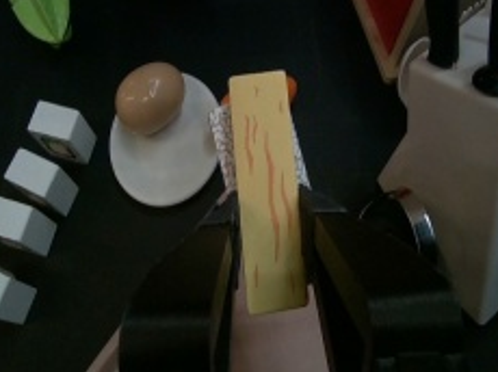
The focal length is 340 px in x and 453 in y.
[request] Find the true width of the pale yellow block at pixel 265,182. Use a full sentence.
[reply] Width-wise, the pale yellow block at pixel 265,182 comes in at 2.2 centimetres.
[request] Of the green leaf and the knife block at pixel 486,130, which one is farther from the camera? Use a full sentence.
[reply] Of the knife block at pixel 486,130 and the green leaf, the more distant from the viewpoint is the green leaf.
